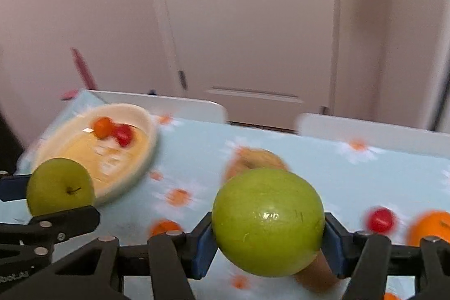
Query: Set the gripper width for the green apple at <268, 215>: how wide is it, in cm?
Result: About 4.4 centimetres
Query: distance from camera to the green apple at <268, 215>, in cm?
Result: About 11.1 centimetres
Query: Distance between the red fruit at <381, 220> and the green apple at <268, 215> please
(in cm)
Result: About 21.4 centimetres
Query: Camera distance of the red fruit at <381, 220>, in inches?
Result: About 11.2 inches
